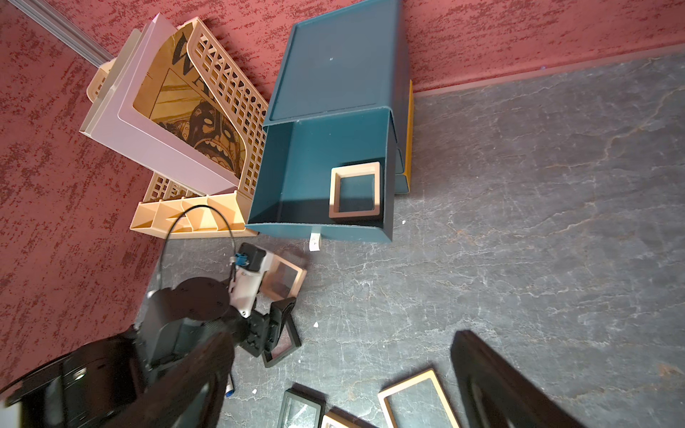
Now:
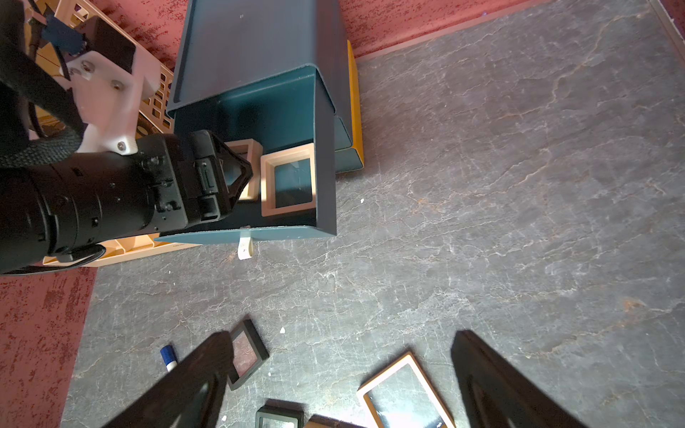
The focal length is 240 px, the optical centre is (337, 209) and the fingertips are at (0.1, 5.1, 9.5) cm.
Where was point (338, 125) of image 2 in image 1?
[397, 154]
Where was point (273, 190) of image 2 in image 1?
[338, 197]
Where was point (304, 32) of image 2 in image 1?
[382, 80]
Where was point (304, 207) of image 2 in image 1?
[366, 214]
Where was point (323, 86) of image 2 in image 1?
[393, 124]
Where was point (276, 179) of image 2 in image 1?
[341, 188]
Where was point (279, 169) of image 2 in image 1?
[345, 180]
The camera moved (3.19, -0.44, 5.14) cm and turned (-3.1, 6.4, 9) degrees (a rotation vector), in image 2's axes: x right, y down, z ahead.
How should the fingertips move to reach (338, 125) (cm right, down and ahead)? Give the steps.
In image 1: (397, 154)
Lens distortion: small
Corrected for the turn = (397, 154) rotated by (3.1, -6.4, -9) degrees = (360, 135)
Disparity in x = 360 - 338 = 22 px
Pixels from centre = 360 - 337 = 23 px
Depth = (focal length × move right - pixels from centre × move ahead) / disparity = (240 × 3.19 - 23 × 5.14) / 22 = (765.6 - 118.22) / 22 = 647.38 / 22 = 29.4 cm
Right of the camera ≈ 0.1 cm
Down from the camera ≈ -9.7 cm
From the fingertips = (right, down, depth) - fingertips = (0.1, -9.7, 29.4) - (0.1, 5.1, 9.5) = (0.0, -14.8, 19.9) cm
If I closed now, would that point be between the fingertips? no
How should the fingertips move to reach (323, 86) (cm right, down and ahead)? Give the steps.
In image 1: (393, 124)
Lens distortion: small
Corrected for the turn = (393, 124) rotated by (3.1, -6.4, -9) degrees = (351, 105)
Disparity in x = 351 - 323 = 28 px
Pixels from centre = 351 - 337 = 14 px
Depth = (focal length × move right - pixels from centre × move ahead) / disparity = (240 × 3.19 - 14 × 5.14) / 28 = (765.6 - 71.96) / 28 = 693.64 / 28 = 24.8 cm
Right of the camera ≈ -1.4 cm
Down from the camera ≈ -11.8 cm
From the fingertips = (right, down, depth) - fingertips = (-1.4, -11.8, 24.8) - (0.1, 5.1, 9.5) = (-1.5, -16.9, 15.3) cm
If I closed now, would that point be between the fingertips? no
